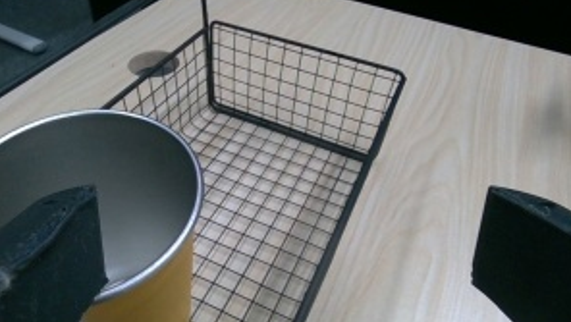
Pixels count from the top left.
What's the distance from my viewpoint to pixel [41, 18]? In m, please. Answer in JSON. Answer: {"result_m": 1.756}
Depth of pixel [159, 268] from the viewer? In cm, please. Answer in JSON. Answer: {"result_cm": 11.8}
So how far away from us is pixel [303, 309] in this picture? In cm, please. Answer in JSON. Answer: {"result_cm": 15.1}
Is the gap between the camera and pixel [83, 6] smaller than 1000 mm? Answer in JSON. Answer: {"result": false}
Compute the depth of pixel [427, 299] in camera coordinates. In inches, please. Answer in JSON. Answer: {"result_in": 9.8}
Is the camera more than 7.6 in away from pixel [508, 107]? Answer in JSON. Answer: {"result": true}
